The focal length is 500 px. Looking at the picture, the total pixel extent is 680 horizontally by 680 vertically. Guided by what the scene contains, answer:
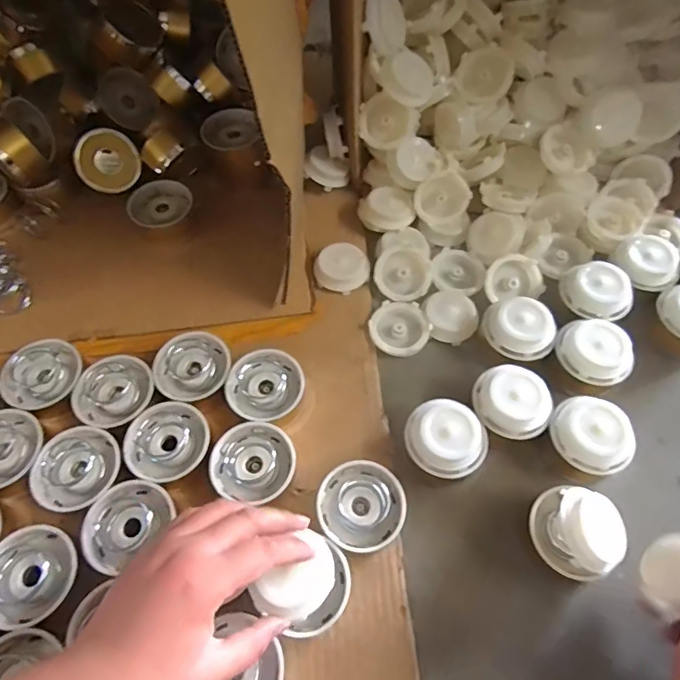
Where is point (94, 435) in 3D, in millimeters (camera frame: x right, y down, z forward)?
(-208, 81, 430)

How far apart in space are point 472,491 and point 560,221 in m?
0.310

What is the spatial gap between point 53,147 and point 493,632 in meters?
0.619

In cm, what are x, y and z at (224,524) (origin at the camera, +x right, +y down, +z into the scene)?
(-7.1, 11.4, 31.3)

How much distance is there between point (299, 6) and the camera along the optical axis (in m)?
0.433

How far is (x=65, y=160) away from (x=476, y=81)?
45.5 cm

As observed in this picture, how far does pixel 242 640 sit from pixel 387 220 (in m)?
0.403

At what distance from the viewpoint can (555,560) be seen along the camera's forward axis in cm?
37.9

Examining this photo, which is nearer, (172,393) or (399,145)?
(172,393)

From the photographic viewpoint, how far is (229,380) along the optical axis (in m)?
0.441

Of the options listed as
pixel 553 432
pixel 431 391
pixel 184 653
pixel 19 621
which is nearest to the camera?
pixel 184 653

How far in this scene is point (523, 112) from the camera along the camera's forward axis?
0.544m

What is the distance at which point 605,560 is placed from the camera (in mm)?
363

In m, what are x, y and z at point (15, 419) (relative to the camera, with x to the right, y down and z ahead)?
(-0.278, 0.068, 0.434)

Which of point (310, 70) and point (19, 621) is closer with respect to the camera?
point (19, 621)

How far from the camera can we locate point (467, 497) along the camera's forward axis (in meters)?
0.427

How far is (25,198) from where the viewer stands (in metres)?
0.555

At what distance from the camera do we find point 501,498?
425 millimetres

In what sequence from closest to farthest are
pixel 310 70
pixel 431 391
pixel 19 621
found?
pixel 19 621 < pixel 431 391 < pixel 310 70

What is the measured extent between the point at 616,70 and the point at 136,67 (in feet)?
1.683

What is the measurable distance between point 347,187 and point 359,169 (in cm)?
2.7

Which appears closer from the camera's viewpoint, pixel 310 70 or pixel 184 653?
pixel 184 653

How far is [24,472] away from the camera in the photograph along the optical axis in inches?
16.03
